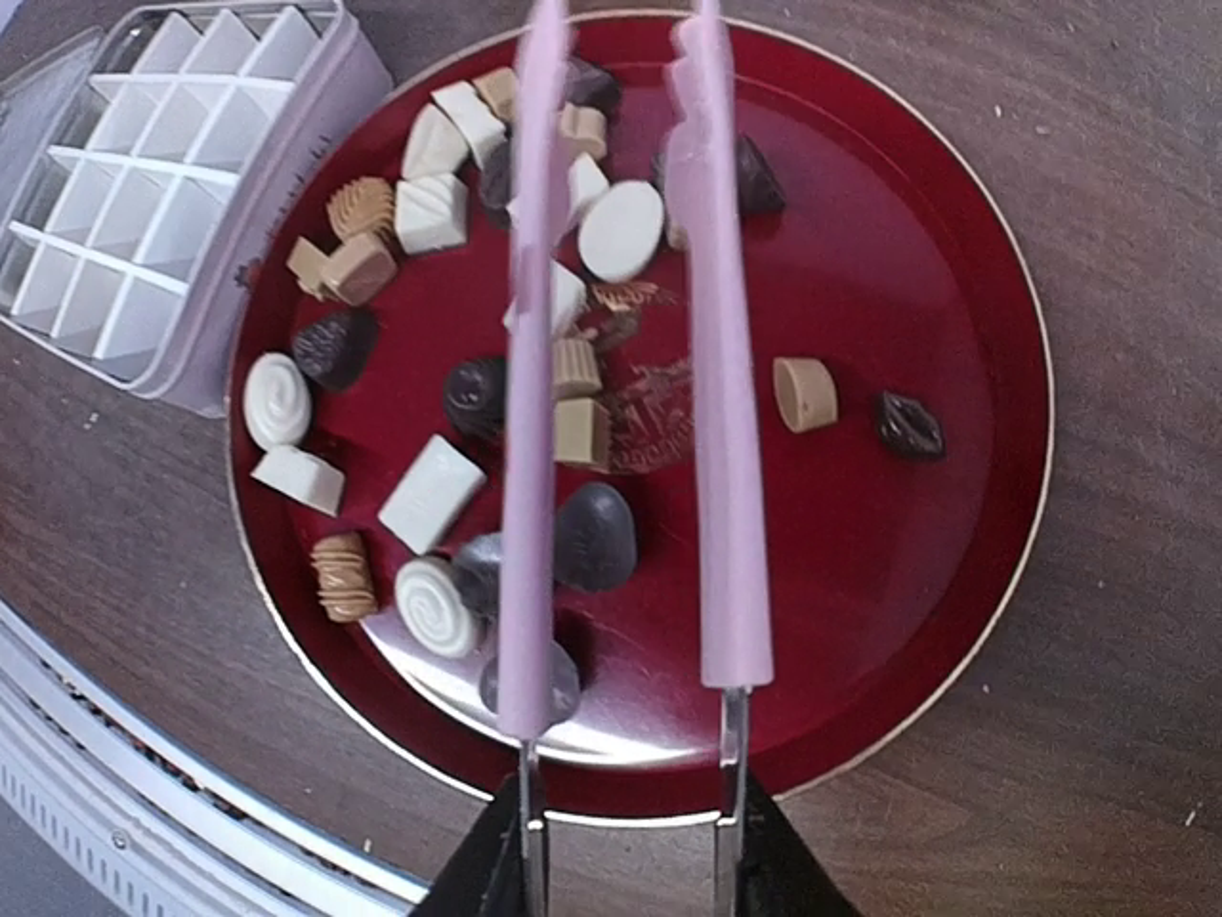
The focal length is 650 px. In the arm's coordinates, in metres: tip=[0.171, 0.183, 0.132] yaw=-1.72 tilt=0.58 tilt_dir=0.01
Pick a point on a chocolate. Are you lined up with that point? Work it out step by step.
Chocolate: pixel (333, 348)
Going straight down, the gripper lands at: (668, 670)
Offset right in the picture ≈ -0.119 m
Offset up in the picture ≈ 0.115 m
Picture right, in the arm's axes = (cos(yaw), sin(yaw)) = (cos(-1.72), sin(-1.72)) = (-0.149, -0.989)
Picture up, in the arm's axes = (-sin(yaw), cos(yaw)) = (0.989, -0.149)
Move = offset right · picture right + offset up · picture up = -0.119 · (-0.149, -0.989) + 0.115 · (0.989, -0.149) = (0.131, 0.101) m
Target = tip + move = (0.171, 0.183) + (0.131, 0.101) = (0.302, 0.284) m
Length of the move = √(0.131² + 0.101²) = 0.165 m
Lined up (within 0.02 m)? 0.165 ≥ 0.02, so no
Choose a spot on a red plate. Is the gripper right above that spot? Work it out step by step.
Red plate: pixel (888, 276)
Going straight down, the gripper lands at: (668, 670)
Offset right in the picture ≈ 0.088 m
Offset up in the picture ≈ 0.138 m
Picture right, in the arm's axes = (cos(yaw), sin(yaw)) = (cos(-1.72), sin(-1.72)) = (-0.149, -0.989)
Picture up, in the arm's axes = (-sin(yaw), cos(yaw)) = (0.989, -0.149)
Move = offset right · picture right + offset up · picture up = 0.088 · (-0.149, -0.989) + 0.138 · (0.989, -0.149) = (0.123, -0.108) m
Target = tip + move = (0.171, 0.183) + (0.123, -0.108) = (0.294, 0.075) m
Length of the move = √(0.123² + (-0.108)²) = 0.164 m
Lined up (within 0.02 m)? 0.164 ≥ 0.02, so no
